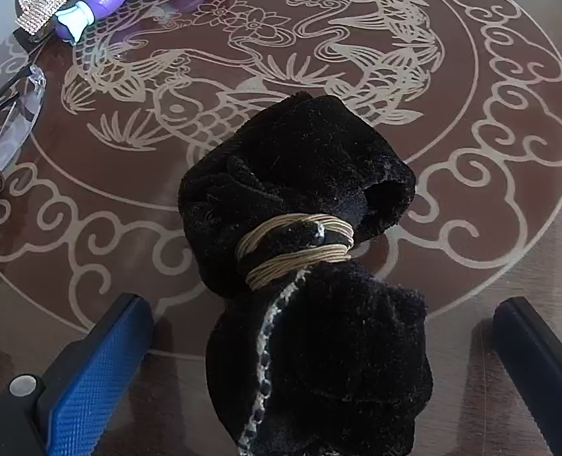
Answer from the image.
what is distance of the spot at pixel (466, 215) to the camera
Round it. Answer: 0.13 metres.
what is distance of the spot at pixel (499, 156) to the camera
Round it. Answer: 0.15 metres.
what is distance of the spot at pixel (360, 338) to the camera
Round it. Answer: 0.08 metres.
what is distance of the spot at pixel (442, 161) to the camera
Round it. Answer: 0.15 metres.
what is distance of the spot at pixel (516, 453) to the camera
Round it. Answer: 0.09 metres.
